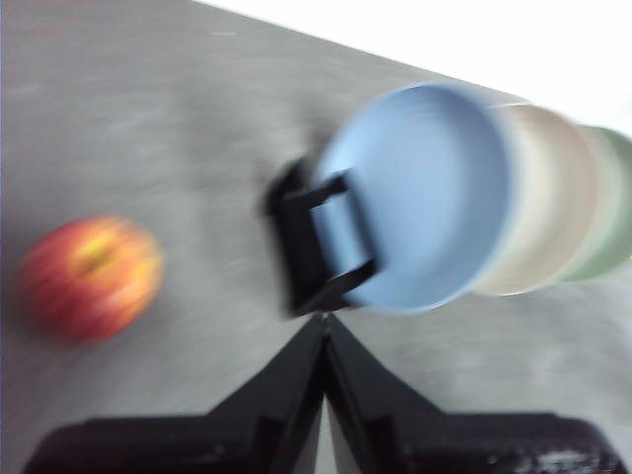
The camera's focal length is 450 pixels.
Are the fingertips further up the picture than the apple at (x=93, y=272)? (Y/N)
N.
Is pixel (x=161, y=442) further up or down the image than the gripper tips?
Down.
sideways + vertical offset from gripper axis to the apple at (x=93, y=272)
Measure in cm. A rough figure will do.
14 centimetres left, 4 centimetres down.
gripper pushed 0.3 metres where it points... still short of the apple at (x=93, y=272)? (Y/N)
N.
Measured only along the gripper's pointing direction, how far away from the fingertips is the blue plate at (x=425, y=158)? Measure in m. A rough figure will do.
Roughly 0.32 metres.
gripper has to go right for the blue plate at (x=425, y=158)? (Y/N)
Y.
